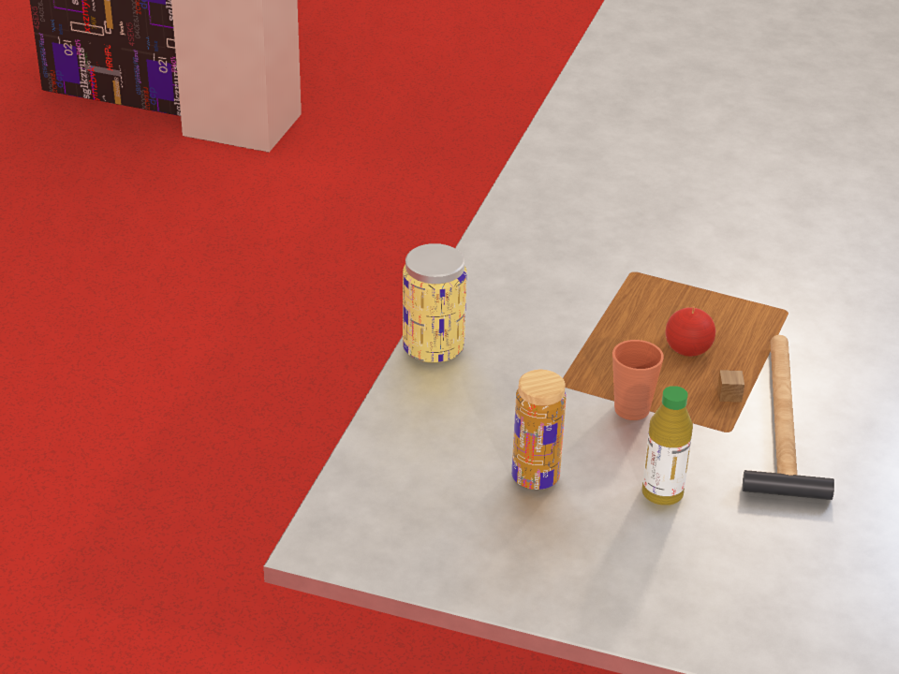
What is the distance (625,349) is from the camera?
2.192 meters

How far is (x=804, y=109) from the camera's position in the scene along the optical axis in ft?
9.517

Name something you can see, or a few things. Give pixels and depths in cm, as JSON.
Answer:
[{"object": "cup", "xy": [635, 377], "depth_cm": 214.8}, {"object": "jar", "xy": [538, 429], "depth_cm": 202.0}]

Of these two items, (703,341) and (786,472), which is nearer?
(786,472)

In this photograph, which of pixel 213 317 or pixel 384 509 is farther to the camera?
pixel 213 317

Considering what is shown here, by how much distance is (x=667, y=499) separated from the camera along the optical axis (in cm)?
206.2

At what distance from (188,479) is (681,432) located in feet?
4.623

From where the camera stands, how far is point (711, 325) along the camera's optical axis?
2.288 meters

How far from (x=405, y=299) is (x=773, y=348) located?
51.3 centimetres

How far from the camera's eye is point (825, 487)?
206.6cm

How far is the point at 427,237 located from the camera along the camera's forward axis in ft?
12.704

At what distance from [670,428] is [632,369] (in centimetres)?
15.8

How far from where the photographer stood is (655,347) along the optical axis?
7.149ft

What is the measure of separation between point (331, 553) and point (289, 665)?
34.44 inches

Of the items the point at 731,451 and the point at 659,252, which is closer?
the point at 731,451

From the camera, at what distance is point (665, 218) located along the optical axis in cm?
260.5

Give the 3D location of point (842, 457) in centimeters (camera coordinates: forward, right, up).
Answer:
(214.9, 50.5, -15.5)

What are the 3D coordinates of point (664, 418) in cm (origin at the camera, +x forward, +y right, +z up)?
(200.2, 25.7, -9.8)
